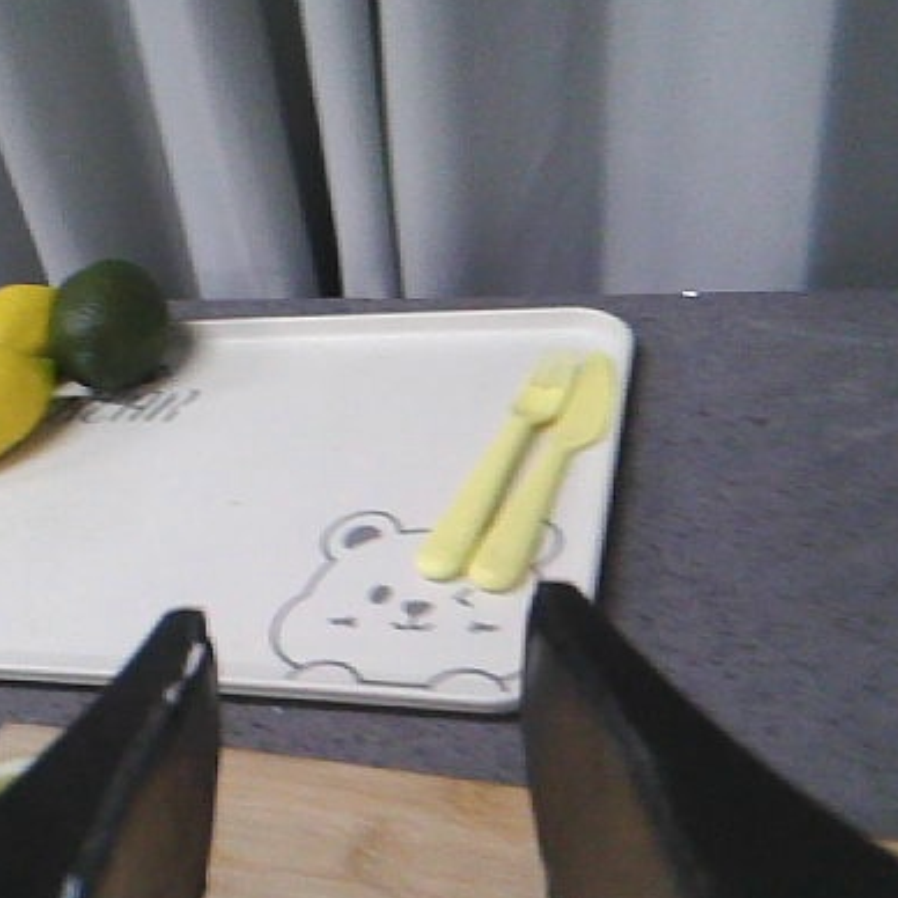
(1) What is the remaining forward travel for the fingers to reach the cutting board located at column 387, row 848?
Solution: roughly 18.0 centimeters
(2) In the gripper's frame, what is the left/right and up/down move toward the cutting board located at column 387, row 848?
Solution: right: 0.5 centimeters, down: 19.0 centimeters
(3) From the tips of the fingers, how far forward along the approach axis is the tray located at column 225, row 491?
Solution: roughly 39.0 centimeters
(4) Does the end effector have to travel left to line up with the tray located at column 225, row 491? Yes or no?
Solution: yes
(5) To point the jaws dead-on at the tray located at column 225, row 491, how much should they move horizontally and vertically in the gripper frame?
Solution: left: 6.8 centimeters, down: 17.4 centimeters
